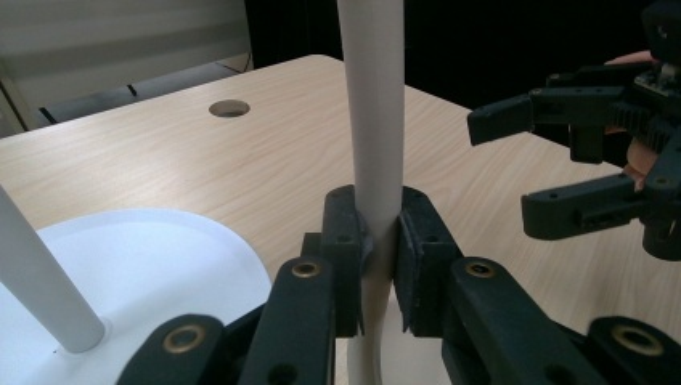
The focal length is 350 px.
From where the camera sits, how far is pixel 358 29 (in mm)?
65

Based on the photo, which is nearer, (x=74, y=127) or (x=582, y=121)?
(x=582, y=121)

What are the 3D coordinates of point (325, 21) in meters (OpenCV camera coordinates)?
(-0.058, -0.641, 1.299)

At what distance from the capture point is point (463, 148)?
0.410 meters

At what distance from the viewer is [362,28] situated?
6.5cm

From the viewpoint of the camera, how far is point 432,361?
0.198 metres

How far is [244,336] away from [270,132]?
1.162 ft

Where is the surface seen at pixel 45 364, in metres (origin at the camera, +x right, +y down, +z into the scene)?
(-0.154, 0.090, 0.181)

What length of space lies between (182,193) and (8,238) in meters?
0.174

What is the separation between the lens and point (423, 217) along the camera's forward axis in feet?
0.262

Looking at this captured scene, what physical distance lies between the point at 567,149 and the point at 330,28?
1.093 meters

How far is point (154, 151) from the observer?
351mm

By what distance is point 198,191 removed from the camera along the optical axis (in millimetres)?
310

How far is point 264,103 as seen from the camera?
455 mm

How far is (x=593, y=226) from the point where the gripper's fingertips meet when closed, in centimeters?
10.3

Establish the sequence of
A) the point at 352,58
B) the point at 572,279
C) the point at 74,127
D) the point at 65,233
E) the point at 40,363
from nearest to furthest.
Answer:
the point at 352,58
the point at 40,363
the point at 65,233
the point at 572,279
the point at 74,127

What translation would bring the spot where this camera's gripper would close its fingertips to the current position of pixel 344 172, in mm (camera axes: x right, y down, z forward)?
(-6, -28, 239)

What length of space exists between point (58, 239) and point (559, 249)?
38.8 centimetres

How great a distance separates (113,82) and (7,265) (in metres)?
1.472

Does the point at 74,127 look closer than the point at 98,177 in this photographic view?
No

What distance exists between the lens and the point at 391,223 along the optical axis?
8.3cm

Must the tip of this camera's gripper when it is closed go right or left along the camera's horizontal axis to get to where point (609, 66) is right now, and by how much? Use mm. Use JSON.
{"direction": "right", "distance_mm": 146}

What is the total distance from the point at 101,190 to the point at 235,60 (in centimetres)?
195.3

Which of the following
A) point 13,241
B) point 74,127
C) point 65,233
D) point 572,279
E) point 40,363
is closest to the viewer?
point 13,241

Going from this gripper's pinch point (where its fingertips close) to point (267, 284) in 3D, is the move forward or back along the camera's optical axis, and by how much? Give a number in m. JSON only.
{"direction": "forward", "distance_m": 0.115}

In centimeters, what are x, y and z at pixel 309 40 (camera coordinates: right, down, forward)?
(-12.4, -59.9, 136.9)

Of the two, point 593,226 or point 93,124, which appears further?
point 93,124
